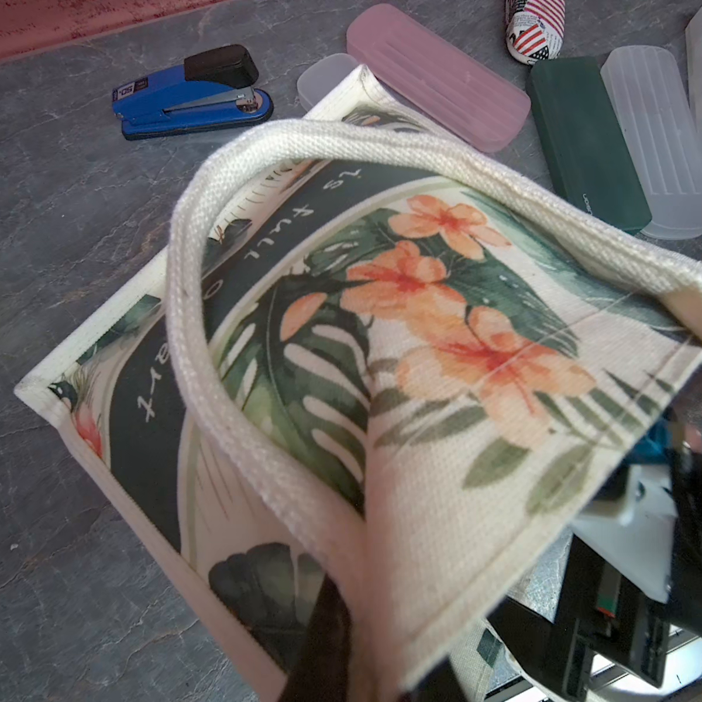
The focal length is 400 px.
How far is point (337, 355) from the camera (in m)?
0.106
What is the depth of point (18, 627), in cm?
29.1
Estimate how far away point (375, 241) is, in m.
0.135
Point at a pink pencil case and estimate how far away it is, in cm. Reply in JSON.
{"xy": [468, 98], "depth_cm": 42.0}
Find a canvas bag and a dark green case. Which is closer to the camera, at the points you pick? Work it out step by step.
Canvas bag: pixel (472, 354), depth ≈ 9.7 cm
Dark green case: pixel (589, 162), depth ≈ 38.8 cm
Compare the depths: 9.7 < 38.8
Answer: canvas bag
